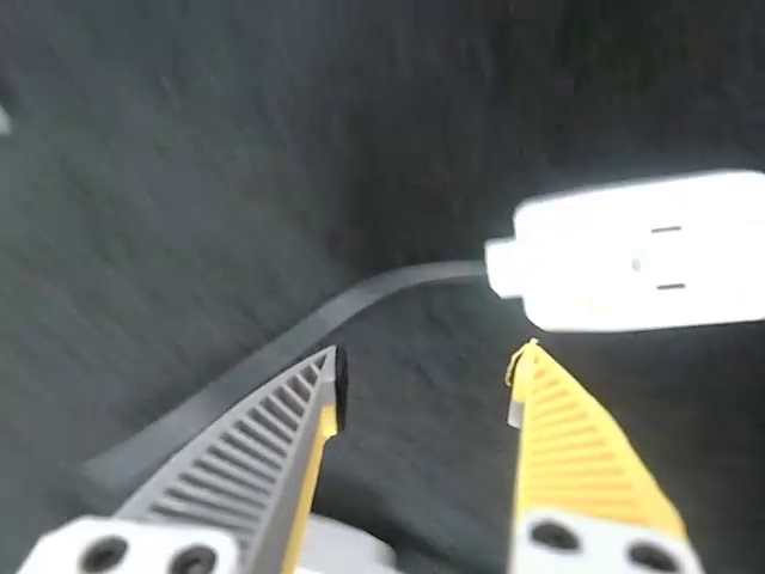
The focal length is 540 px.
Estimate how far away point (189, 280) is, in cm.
17.2
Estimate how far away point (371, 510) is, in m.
0.168
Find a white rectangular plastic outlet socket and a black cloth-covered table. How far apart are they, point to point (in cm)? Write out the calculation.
White rectangular plastic outlet socket: pixel (646, 251), depth: about 11.7 cm
Black cloth-covered table: pixel (179, 144), depth: about 16.4 cm
Gap across the image: about 12.1 cm
Depth gap = 16.4 - 11.7 = 4.7 cm
Straight-line distance = sqrt(gap across the image^2 + depth gap^2) = sqrt(12.1^2 + 4.7^2) = 13.0 cm
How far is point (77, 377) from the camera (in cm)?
19.2
